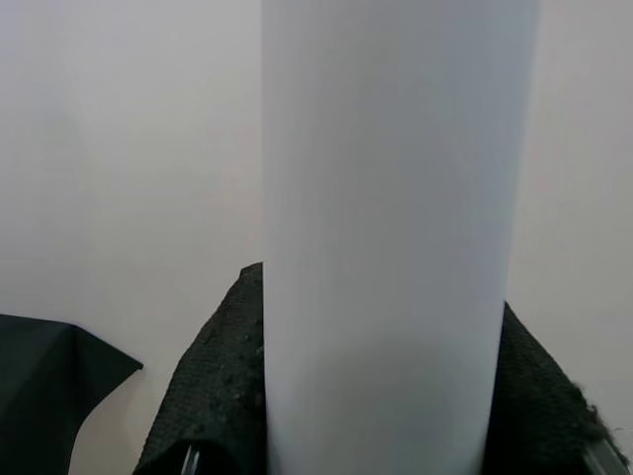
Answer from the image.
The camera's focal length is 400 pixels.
**Determine whether the leg at 395,237 is positioned at a distance of less than 10 cm from the camera. Yes or no?**
yes

**Determine whether the surface at 72,340 is positioned at a distance of less than 20 cm from the camera. Yes or no?**
no

**Determine whether the surface at 416,184 is positioned at a distance of less than 10 cm from the camera. Yes or no?**
yes

**Determine whether the surface at 341,360 is positioned at a distance of less than 2 cm from the camera. Yes or no?**
no

**Determine whether the surface at 444,431 is positioned at a distance of less than 4 cm from the camera. Yes or no?**
no

**Determine whether the surface at 427,459 is positioned at a distance of less than 10 cm from the camera. Yes or no?**
yes

**distance from camera to the surface at 395,156?**
The estimated depth of the surface at 395,156 from the camera is 5.3 cm.

**In three-dimensional space, how far apart are the leg at 395,237 and the surface at 72,340?**
The actual distance between the leg at 395,237 and the surface at 72,340 is close to 64.2 cm.

